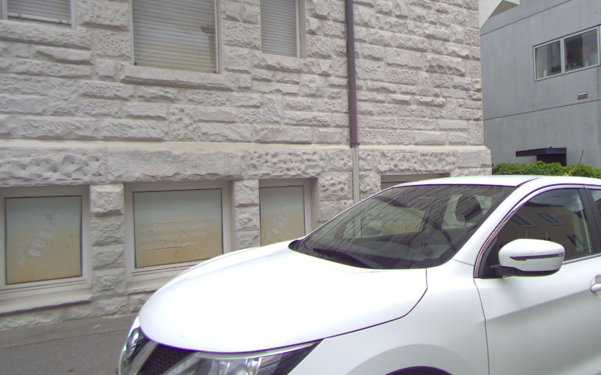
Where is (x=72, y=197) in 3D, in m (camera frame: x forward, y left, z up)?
(4.84, 2.44, -0.10)

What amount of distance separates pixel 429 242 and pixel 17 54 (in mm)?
4312

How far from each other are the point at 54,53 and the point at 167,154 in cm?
143

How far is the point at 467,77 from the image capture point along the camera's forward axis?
7.03 metres

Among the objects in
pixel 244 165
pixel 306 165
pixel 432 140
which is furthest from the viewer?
pixel 432 140

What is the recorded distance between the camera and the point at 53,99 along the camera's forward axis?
4.54 m

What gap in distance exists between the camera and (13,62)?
4.42m

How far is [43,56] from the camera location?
14.7ft

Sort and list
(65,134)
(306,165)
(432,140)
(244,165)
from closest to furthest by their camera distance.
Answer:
(65,134) < (244,165) < (306,165) < (432,140)

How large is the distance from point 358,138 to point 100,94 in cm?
329

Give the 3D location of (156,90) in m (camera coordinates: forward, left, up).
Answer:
(4.94, 1.61, 1.05)

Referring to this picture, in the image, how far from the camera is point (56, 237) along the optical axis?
4.76 metres

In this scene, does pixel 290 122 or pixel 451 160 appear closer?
pixel 290 122

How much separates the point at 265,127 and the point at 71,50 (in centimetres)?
219

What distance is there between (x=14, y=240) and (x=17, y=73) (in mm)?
1614

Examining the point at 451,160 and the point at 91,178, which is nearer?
the point at 91,178

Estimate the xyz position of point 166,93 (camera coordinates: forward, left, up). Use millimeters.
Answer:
(4984, 1519, 1040)

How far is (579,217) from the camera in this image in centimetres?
242

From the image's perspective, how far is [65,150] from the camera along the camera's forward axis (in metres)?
4.55

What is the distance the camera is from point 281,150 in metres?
5.50

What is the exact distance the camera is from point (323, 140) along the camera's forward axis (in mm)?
5835

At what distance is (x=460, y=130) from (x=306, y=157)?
3.01 meters

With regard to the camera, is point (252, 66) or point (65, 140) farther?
point (252, 66)
